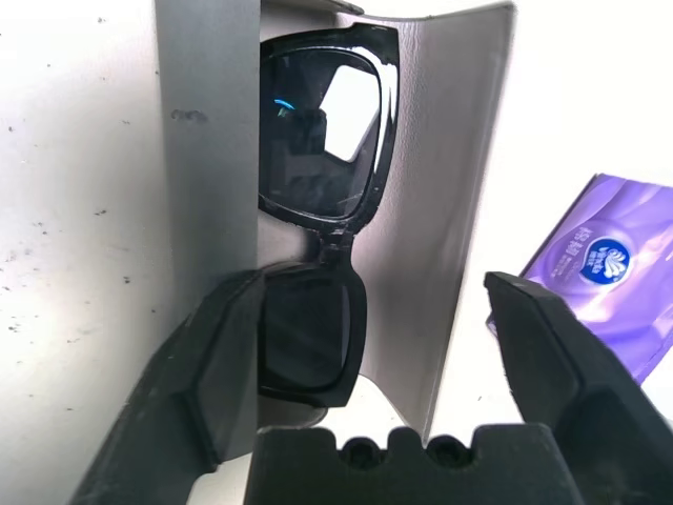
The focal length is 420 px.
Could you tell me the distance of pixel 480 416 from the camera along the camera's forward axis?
295 millimetres

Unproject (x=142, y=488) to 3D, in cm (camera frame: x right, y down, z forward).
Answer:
(-2.9, 3.7, 6.4)

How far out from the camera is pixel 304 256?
16.2cm

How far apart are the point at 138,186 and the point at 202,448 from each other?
77 millimetres

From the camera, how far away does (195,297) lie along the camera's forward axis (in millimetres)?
126

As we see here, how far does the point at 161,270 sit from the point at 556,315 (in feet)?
0.374

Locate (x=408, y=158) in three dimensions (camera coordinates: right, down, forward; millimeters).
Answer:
(30, -36, 159)

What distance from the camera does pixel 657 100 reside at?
0.267m

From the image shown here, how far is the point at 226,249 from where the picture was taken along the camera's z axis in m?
0.121

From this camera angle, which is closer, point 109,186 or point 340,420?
point 109,186

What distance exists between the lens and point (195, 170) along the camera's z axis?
0.112 m

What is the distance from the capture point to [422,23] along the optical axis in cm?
14.6

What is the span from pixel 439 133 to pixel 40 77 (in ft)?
0.382

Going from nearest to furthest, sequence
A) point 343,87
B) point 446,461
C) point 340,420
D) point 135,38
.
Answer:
1. point 446,461
2. point 135,38
3. point 343,87
4. point 340,420

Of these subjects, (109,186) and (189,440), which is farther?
(109,186)

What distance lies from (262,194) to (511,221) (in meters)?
0.154

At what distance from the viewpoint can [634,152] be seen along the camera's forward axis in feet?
0.906
